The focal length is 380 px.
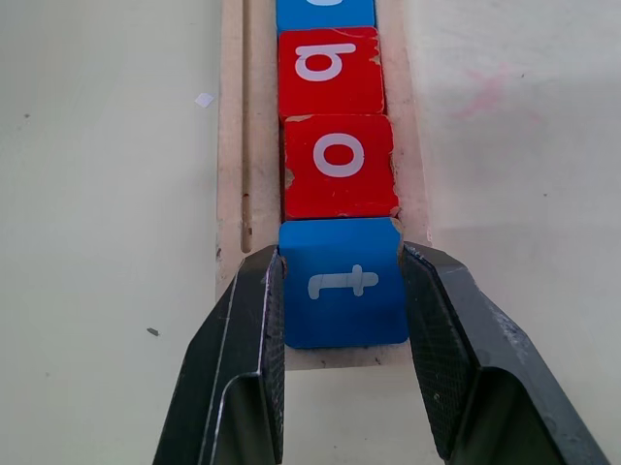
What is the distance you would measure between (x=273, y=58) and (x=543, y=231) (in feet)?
0.310

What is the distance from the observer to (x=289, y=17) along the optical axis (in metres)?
0.119

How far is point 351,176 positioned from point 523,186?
5.1 cm

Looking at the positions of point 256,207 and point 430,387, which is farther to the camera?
point 256,207

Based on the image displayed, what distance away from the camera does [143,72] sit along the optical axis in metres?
0.123

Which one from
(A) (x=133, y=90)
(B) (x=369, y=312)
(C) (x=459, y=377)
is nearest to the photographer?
(C) (x=459, y=377)

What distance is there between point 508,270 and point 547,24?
86 millimetres

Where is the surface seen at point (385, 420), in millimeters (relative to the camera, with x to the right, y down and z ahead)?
(19, 45, 90)

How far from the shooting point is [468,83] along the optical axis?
11.9 centimetres

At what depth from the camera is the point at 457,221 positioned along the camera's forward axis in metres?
0.107

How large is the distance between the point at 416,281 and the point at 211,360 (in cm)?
4.7

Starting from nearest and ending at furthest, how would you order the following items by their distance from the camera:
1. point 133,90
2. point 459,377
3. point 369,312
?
point 459,377, point 369,312, point 133,90

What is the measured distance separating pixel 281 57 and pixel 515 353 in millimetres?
100

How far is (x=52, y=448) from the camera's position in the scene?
0.097m

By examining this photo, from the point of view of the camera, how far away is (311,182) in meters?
0.103

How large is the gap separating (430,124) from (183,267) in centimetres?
8.4

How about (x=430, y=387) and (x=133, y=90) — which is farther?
(x=133, y=90)

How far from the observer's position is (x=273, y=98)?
0.377ft

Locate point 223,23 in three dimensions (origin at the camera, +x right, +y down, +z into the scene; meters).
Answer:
(-0.027, -0.067, 0.123)

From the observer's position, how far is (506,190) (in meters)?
0.109

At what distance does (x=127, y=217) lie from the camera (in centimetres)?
11.2

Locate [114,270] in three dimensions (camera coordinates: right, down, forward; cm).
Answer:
(-5.5, 1.1, 10.9)

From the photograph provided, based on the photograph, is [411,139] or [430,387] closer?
[430,387]
